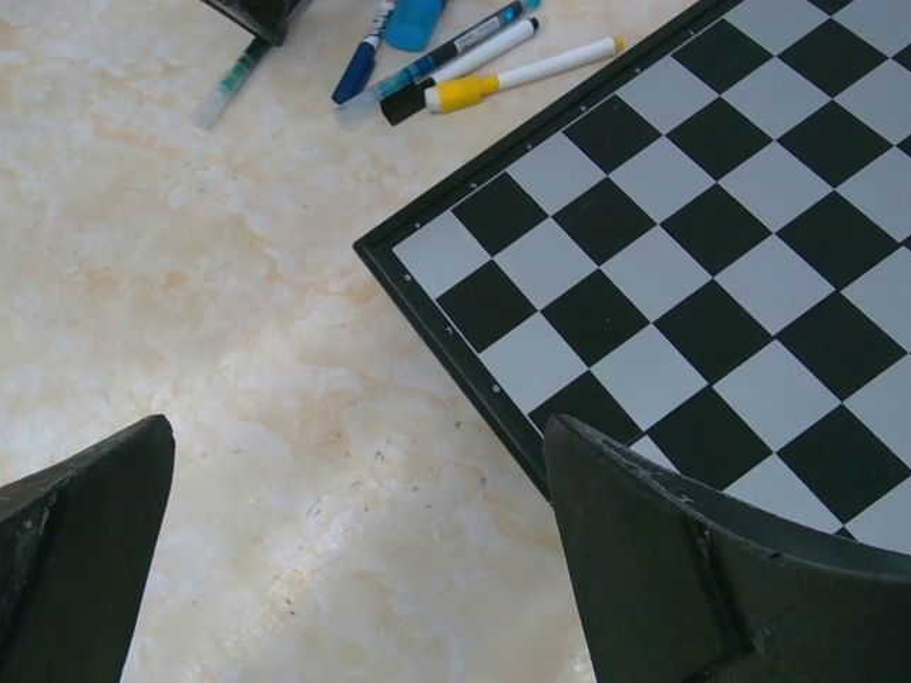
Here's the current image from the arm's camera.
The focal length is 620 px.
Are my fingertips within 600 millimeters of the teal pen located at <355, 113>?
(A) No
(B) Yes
(B)
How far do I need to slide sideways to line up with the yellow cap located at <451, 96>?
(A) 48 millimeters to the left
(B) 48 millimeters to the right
(B)
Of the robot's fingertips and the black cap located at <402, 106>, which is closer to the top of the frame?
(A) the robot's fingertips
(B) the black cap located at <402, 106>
(B)
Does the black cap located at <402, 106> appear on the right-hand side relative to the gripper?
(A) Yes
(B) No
(A)
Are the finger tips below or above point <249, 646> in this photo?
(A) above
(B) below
(A)
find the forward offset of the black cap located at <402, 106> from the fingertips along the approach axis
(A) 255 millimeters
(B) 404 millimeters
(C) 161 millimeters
(A)
